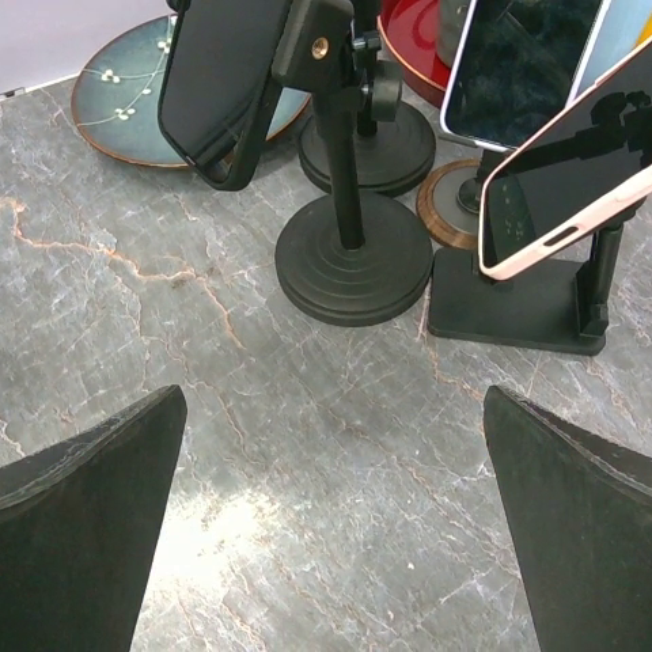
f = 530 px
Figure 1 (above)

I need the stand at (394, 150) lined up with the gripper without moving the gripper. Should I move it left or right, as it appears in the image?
left
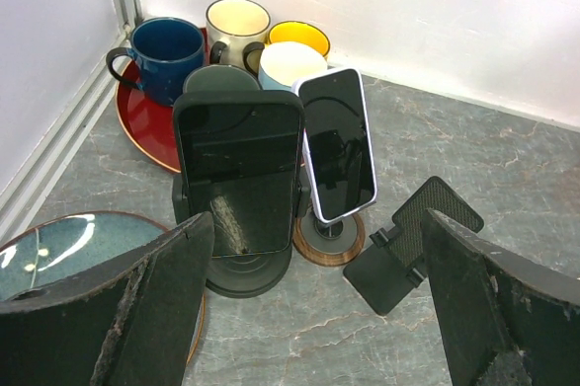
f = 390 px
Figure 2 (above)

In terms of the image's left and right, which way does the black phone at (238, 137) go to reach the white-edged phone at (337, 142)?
right
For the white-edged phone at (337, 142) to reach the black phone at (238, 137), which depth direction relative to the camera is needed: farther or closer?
closer
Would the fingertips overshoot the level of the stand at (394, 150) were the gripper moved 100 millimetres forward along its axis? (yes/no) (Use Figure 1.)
no
